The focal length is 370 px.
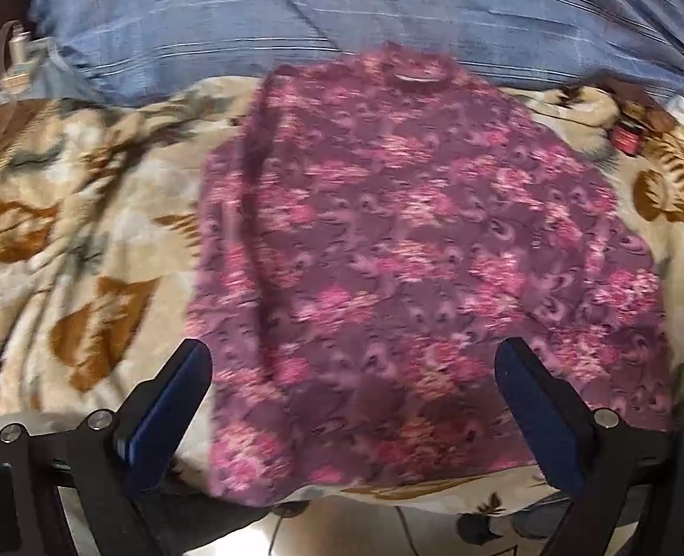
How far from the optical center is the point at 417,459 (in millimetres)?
260

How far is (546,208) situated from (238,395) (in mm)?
349

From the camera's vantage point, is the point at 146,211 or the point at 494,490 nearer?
the point at 494,490

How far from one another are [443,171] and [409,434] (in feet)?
0.929

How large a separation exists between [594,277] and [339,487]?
0.305 m

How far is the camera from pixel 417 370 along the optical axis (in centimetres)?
28.5

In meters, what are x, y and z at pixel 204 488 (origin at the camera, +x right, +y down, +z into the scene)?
(-0.123, 0.192, 0.274)

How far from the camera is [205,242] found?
0.345 meters

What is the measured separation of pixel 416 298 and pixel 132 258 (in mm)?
293

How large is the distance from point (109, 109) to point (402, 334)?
57.9 cm

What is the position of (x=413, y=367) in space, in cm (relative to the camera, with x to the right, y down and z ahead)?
(5.7, 7.3, 28.7)

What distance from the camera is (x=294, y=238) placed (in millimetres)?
356

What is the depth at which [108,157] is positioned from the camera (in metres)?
0.408

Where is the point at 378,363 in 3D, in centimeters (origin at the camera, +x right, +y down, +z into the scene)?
(2.9, 6.9, 28.8)

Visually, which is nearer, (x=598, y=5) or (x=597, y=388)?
(x=597, y=388)

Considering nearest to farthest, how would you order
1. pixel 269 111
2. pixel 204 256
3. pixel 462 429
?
pixel 462 429, pixel 204 256, pixel 269 111

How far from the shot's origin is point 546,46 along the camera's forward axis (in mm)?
433

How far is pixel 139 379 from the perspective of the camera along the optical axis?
0.956 feet

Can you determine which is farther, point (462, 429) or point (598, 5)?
point (598, 5)

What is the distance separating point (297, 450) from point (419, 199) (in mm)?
266

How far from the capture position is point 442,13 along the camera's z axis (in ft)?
1.424

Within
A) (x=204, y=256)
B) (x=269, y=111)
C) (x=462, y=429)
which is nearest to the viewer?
(x=462, y=429)

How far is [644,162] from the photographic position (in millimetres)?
411
